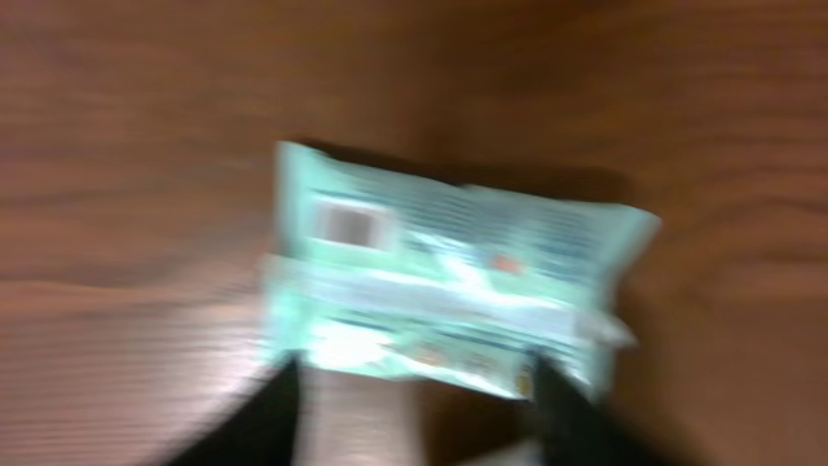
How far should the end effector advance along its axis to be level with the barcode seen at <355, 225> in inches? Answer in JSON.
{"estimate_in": 2.5}
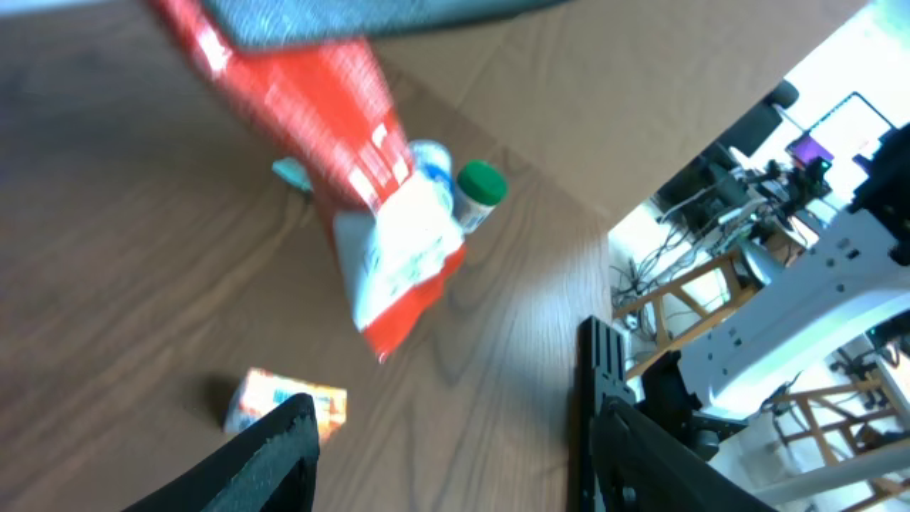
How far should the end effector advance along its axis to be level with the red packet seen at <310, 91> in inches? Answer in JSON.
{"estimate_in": 0.6}
